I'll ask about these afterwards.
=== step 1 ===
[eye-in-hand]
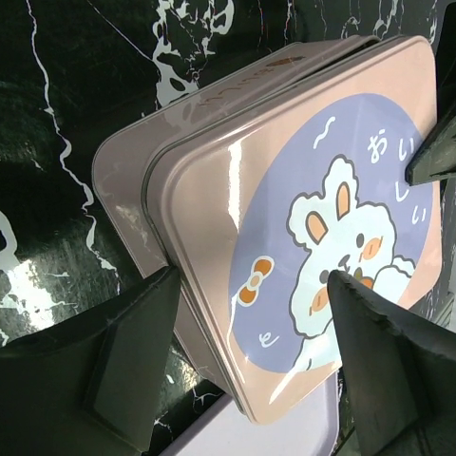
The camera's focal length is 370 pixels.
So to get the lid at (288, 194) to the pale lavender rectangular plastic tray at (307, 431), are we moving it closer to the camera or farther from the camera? farther
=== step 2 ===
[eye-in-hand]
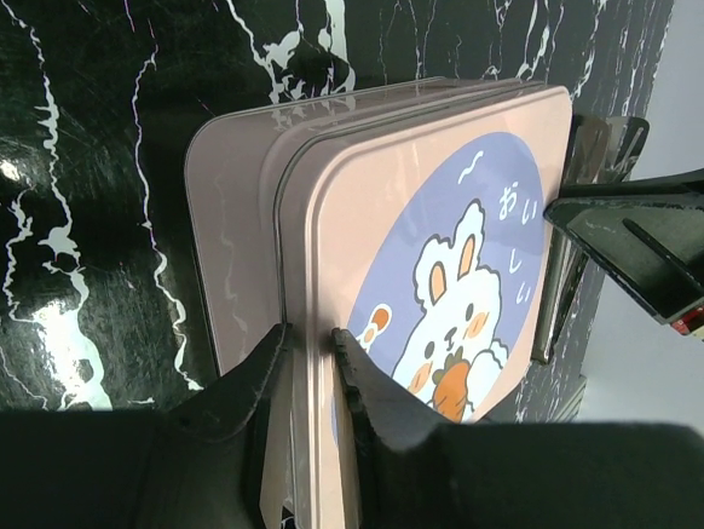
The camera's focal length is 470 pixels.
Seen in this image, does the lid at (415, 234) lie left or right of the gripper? right
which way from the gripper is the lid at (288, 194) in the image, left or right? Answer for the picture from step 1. right
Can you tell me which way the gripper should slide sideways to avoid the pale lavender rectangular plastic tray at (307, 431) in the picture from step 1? left
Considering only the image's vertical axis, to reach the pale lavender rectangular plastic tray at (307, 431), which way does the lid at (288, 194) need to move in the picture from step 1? down
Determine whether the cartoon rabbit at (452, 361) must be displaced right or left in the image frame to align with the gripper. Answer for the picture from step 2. left
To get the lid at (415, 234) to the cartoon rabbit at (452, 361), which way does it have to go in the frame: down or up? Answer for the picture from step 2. down
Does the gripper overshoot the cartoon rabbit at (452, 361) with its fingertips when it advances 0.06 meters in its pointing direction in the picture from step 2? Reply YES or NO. YES
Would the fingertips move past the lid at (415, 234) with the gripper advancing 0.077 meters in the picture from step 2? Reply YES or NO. YES
